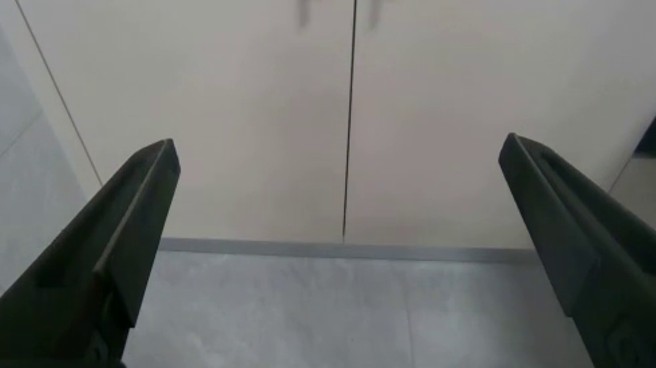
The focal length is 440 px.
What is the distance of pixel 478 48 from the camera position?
1.672ft

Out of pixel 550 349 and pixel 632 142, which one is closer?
pixel 632 142

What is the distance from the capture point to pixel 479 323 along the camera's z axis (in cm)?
79.1

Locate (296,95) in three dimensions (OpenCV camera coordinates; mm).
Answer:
(-42, -115, 562)

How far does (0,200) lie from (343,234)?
0.505 metres

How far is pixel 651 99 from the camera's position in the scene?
54.4 centimetres

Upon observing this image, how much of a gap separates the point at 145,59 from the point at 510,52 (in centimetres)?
44.7

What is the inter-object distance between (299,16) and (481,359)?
2.061 feet

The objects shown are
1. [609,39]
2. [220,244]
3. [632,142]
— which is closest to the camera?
[609,39]

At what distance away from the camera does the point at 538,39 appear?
1.634ft

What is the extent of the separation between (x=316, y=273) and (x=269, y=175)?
280 mm

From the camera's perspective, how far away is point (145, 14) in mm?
488

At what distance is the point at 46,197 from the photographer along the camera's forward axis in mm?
600

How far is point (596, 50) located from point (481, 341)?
0.509m

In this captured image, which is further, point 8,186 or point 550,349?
point 550,349

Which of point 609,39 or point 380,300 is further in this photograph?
point 380,300

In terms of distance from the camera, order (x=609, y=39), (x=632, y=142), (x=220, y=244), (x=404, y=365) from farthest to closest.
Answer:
1. (x=220, y=244)
2. (x=404, y=365)
3. (x=632, y=142)
4. (x=609, y=39)

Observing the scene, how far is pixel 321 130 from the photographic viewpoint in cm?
60.2

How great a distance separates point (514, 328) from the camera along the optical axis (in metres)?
0.785

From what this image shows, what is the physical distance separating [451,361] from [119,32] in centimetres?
71.2

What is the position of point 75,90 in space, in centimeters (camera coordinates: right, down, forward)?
(-34.3, -12.7, 56.3)

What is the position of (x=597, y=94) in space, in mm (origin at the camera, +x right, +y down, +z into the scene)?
(337, -112, 544)

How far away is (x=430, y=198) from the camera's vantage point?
69.1 cm
